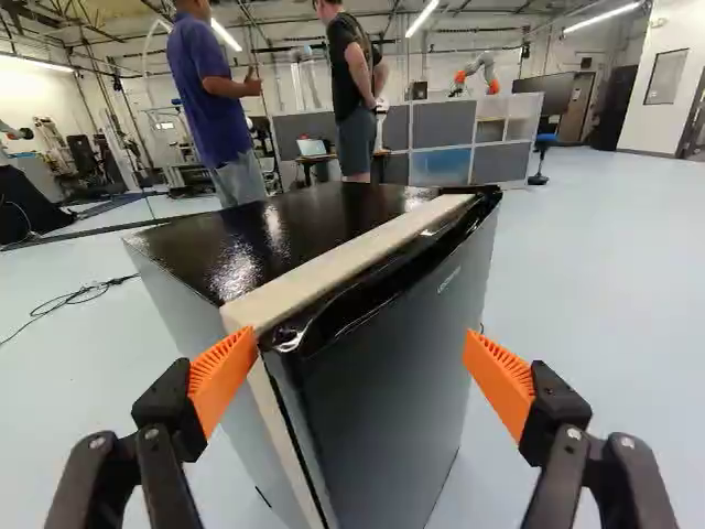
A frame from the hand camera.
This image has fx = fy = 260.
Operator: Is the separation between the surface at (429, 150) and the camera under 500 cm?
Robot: Yes
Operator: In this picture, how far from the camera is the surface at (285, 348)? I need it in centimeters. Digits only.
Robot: 16
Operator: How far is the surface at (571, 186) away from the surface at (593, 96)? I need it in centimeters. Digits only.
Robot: 500
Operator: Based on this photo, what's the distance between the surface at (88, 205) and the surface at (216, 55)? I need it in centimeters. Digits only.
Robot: 630
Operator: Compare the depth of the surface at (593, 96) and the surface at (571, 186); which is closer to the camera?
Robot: surface at (571, 186)
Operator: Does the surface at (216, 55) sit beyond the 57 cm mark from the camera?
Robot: Yes
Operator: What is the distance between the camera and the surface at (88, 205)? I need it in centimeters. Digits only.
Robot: 529
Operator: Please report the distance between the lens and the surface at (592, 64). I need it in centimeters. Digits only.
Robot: 612
